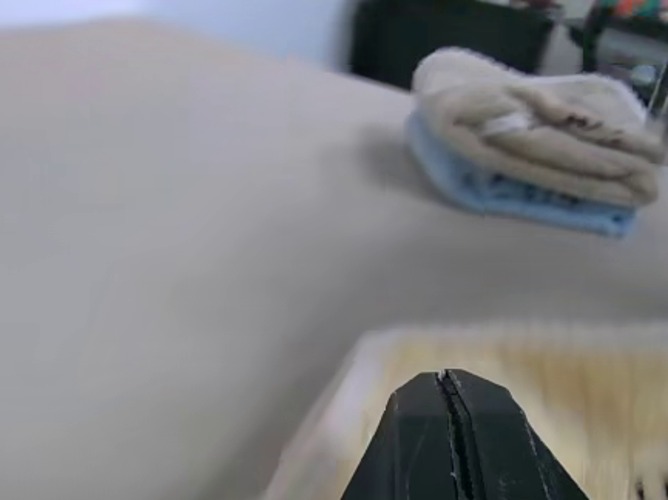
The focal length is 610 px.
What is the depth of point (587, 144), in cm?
39.2
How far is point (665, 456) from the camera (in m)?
0.147
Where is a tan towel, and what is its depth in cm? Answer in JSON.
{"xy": [648, 412], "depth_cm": 15.5}
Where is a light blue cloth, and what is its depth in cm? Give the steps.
Location: (489, 193)
Endpoints: (411, 146), (610, 236)
Size in the image = sqrt((610 - 411)^2 + (236 - 146)^2) = 218 px
Real size: about 14.7 cm
Depth = focal length * real size / size in the image = 610 * 14.7 / 218 = 41.1 cm
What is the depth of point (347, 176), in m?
0.408
